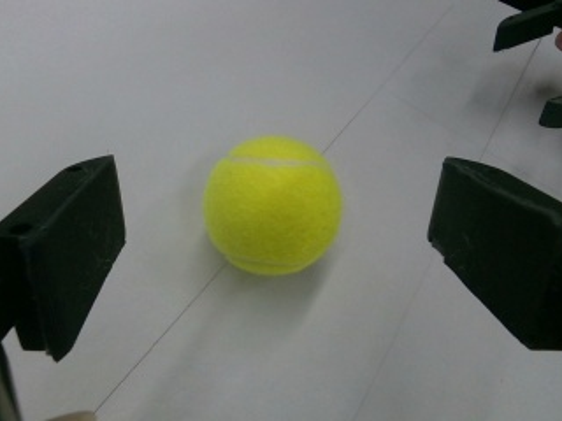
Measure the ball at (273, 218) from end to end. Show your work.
Real size: about 6.4 cm
Opposite edges: (273, 135), (273, 274)
Size in the image = 274 - 135 = 139 px
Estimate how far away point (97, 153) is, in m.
0.223
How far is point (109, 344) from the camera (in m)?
0.171
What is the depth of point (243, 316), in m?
0.188
